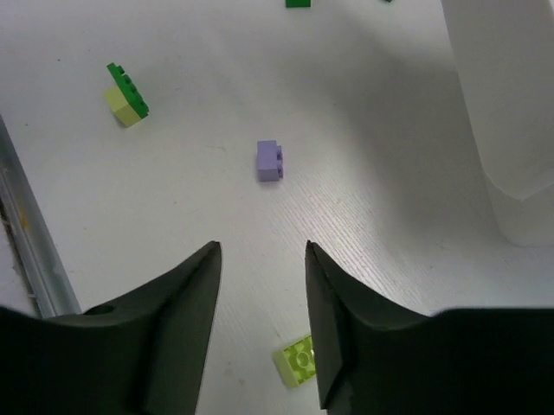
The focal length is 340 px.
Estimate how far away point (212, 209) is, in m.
0.357
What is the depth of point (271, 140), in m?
0.374
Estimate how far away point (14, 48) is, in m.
0.449
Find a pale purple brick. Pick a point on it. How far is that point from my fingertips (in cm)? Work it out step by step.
Where the fingertips would meet: pixel (262, 250), depth: about 14.9 cm
Pale purple brick: pixel (270, 155), depth: about 33.5 cm
Ahead = object depth - fingertip depth = 33.5 - 14.9 = 18.6 cm
Right of the fingertips: about 0.0 cm
Down from the fingertips: about -7.3 cm
Distance = sqrt(ahead^2 + right^2 + down^2) = sqrt(18.6^2 + 0.0^2 + (-7.3)^2) = 20.0 cm
